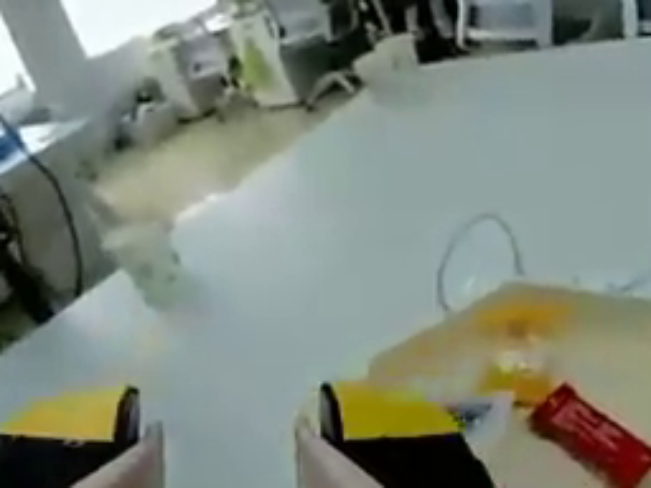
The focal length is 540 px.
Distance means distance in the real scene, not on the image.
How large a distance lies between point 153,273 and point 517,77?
609mm

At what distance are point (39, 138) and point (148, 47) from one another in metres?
2.654

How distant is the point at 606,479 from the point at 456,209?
0.341m

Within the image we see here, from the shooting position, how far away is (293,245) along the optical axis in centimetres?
59.5

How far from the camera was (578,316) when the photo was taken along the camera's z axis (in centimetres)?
33.0

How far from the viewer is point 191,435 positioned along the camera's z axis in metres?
0.385

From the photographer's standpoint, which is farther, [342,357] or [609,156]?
[609,156]

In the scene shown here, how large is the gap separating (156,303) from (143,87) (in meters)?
4.719

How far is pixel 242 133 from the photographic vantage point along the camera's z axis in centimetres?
370.2

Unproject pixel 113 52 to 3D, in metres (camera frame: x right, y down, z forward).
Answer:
(-1.963, -1.763, 4.494)

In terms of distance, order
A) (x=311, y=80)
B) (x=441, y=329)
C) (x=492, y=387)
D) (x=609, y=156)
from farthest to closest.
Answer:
(x=311, y=80)
(x=609, y=156)
(x=441, y=329)
(x=492, y=387)

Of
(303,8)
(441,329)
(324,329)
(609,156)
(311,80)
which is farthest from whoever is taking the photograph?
(311,80)

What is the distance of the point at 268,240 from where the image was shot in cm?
62.3

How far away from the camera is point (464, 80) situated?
2.807ft

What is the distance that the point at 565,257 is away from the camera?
413 mm

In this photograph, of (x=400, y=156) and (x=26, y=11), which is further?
(x=26, y=11)

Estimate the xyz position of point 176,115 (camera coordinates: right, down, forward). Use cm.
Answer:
(-130.1, -111.8, 449.8)

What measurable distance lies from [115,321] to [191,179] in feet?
9.093

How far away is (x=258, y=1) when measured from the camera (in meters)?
3.437

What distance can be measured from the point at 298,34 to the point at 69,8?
92.17 inches

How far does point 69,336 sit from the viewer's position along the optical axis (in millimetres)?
562

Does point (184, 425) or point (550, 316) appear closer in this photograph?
point (550, 316)

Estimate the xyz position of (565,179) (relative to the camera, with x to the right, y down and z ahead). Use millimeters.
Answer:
(244, -54, 505)
